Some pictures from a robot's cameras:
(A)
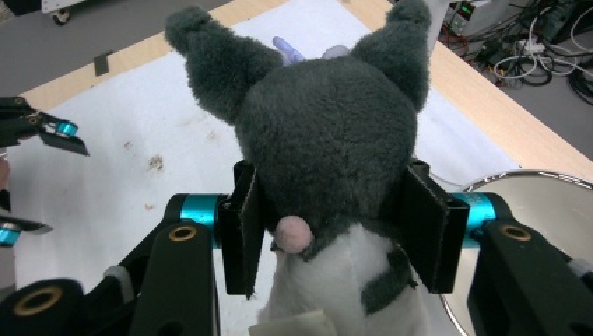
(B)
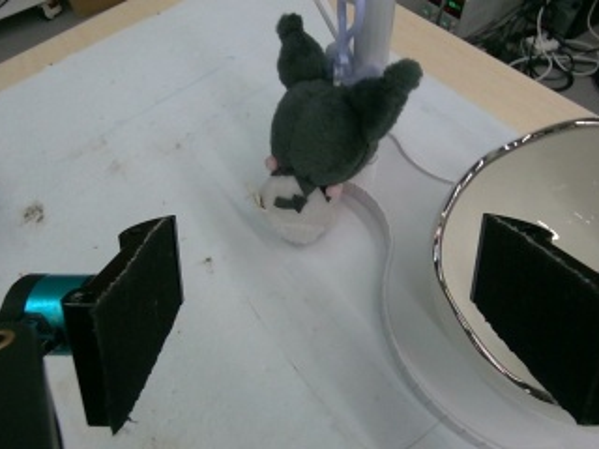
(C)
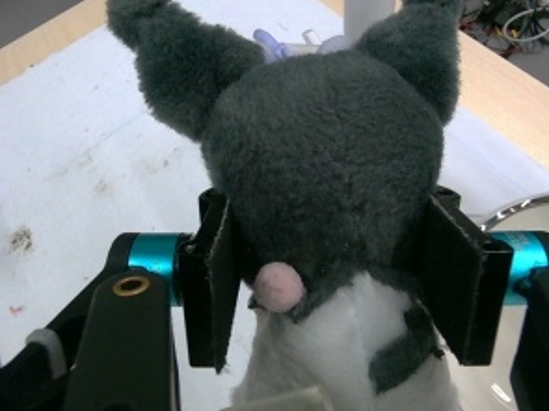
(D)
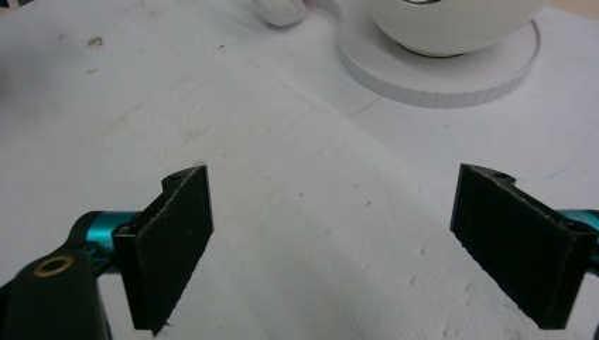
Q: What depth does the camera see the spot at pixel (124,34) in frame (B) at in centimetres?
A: Its depth is about 43.0 cm.
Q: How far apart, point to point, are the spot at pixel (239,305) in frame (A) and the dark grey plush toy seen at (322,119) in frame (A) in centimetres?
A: I get 24.2 cm.
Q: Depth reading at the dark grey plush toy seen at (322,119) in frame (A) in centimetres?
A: Depth: 8.0 cm.
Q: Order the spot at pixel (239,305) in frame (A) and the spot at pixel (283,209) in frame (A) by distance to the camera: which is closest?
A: the spot at pixel (283,209) in frame (A)
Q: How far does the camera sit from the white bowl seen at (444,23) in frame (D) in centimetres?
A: 20.0 cm.
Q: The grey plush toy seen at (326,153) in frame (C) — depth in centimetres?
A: It's roughly 8.0 cm from the lens.
